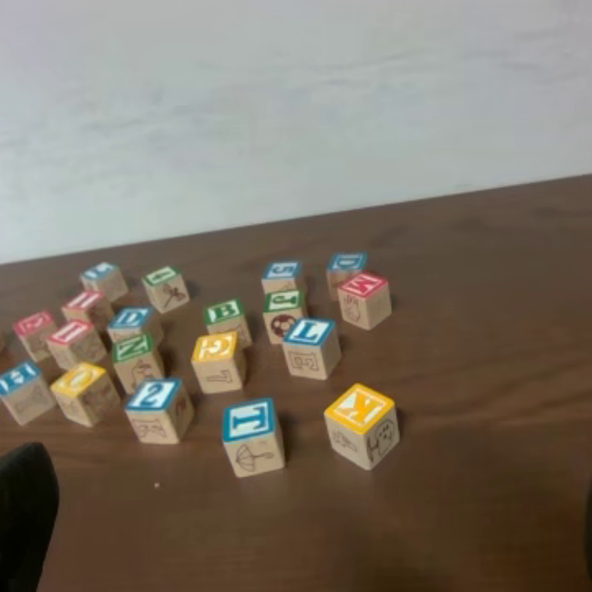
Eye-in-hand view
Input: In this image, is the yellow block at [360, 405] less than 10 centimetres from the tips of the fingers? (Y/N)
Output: N.
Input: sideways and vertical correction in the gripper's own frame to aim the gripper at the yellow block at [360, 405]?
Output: 2.5 centimetres right, then 11.1 centimetres down.
